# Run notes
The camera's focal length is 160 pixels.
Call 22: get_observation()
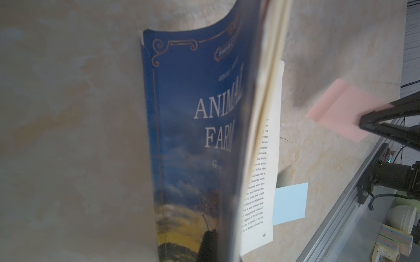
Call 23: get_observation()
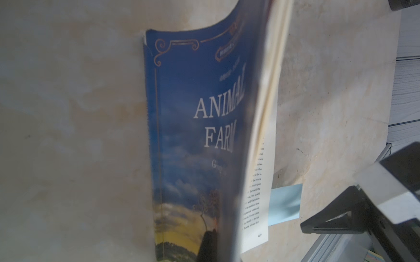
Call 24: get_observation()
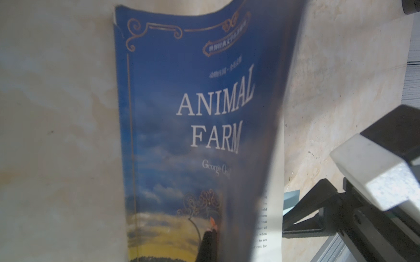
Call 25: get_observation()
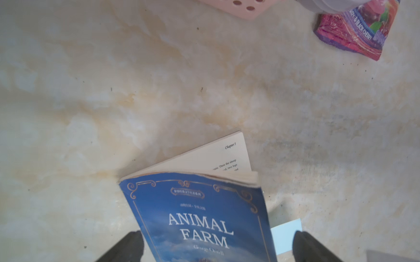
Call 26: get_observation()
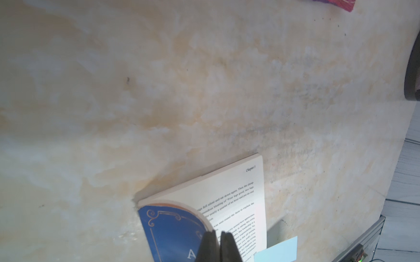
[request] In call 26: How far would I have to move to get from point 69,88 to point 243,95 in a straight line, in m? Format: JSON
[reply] {"answer_m": 0.143}
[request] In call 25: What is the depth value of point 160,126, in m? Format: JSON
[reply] {"answer_m": 0.172}
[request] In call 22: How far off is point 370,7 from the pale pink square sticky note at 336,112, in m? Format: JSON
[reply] {"answer_m": 0.259}
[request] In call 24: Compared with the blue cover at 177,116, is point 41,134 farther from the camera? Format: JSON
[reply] {"answer": false}
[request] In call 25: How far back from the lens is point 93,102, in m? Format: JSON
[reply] {"answer_m": 0.148}
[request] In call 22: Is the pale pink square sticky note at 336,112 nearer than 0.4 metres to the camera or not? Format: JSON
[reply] {"answer": true}
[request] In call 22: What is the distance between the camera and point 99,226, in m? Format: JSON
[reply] {"answer_m": 0.113}
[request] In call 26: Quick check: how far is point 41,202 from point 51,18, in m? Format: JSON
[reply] {"answer_m": 0.110}
